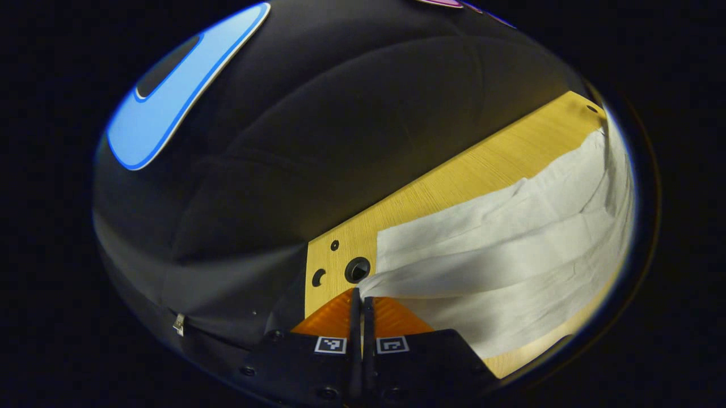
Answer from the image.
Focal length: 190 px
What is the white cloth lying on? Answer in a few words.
A light wooden surface

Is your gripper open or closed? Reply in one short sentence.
The gripper looks closed or nearly closed.

Now find how far the yellow wooden table seen at (454, 175) is from point (384, 135). [inches] No need to be exact.
7 inches

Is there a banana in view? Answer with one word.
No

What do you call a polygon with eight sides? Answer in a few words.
An octagon

